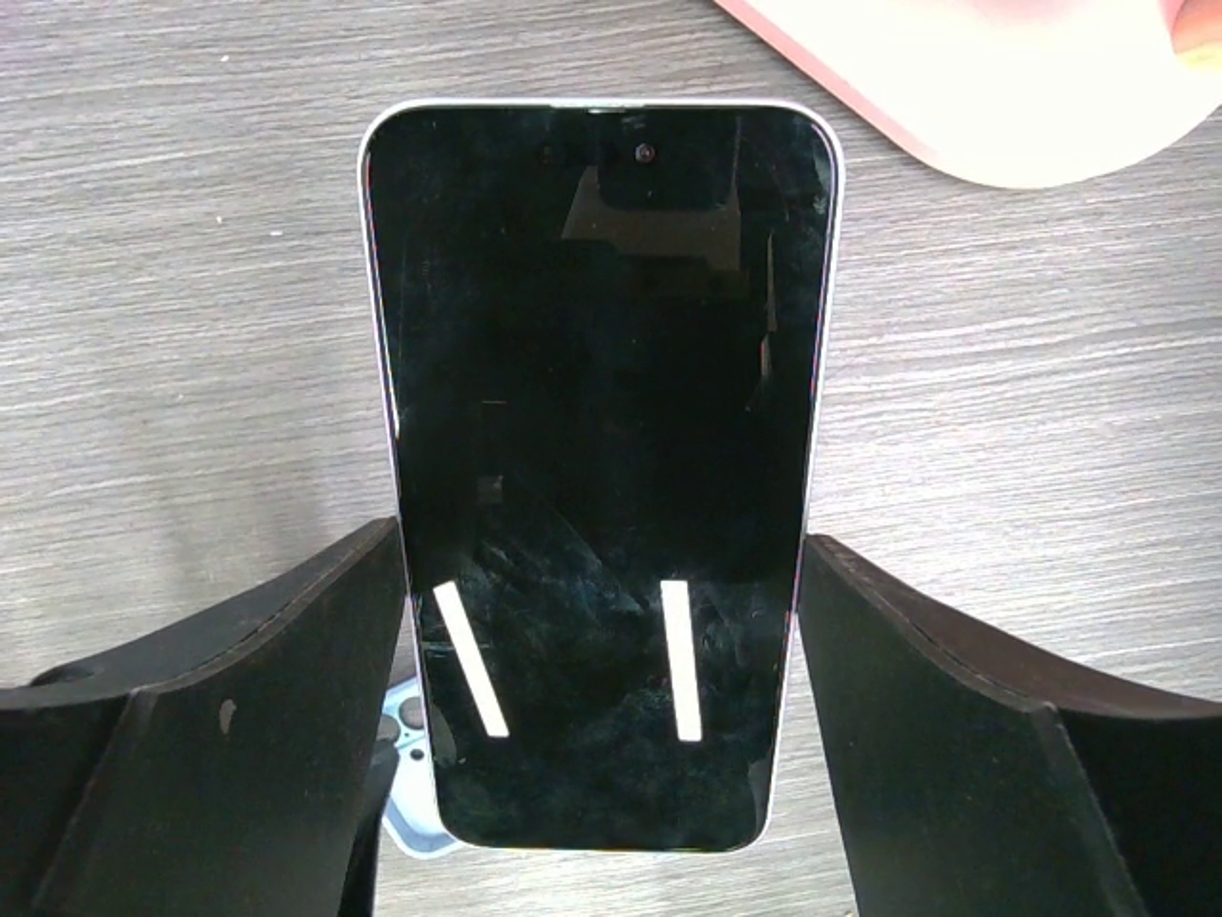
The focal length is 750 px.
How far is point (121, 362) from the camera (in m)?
0.29
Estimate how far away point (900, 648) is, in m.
0.09
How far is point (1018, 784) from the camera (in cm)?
6.5
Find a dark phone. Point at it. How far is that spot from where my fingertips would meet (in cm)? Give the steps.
Where the fingertips would meet: pixel (599, 548), depth ≈ 14.9 cm
Dark phone: pixel (600, 276), depth ≈ 11.9 cm
Forward = object depth - fingertip depth = 11.9 - 14.9 = -3.0 cm
Right of the fingertips ≈ 0.1 cm
Down from the fingertips ≈ -4.7 cm
Straight-line distance = √(forward² + right² + down²) = √((-3.0)² + 0.1² + (-4.7)²) = 5.6 cm
